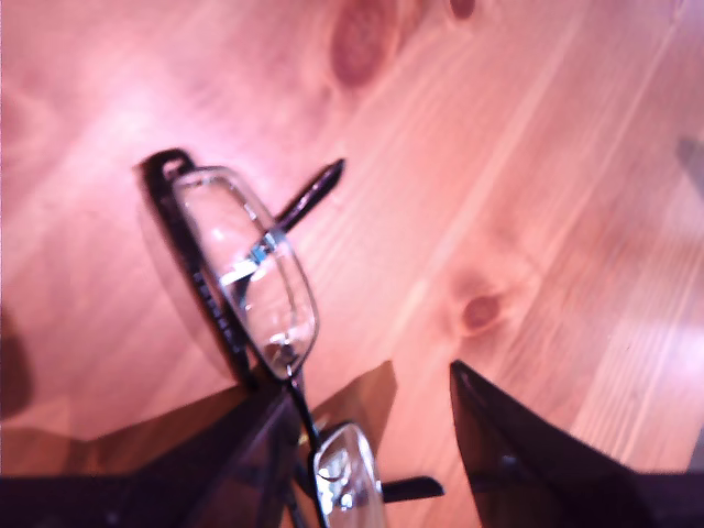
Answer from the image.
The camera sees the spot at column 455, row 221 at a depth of 6.4 inches.
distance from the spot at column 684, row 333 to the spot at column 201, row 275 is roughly 8.8 inches
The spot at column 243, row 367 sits 5.0 inches from the camera.
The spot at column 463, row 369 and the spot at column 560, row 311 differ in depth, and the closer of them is the spot at column 463, row 369.
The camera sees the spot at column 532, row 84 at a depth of 7.1 inches.
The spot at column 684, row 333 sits 9.2 inches from the camera.
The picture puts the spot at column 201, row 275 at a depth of 4.7 inches.
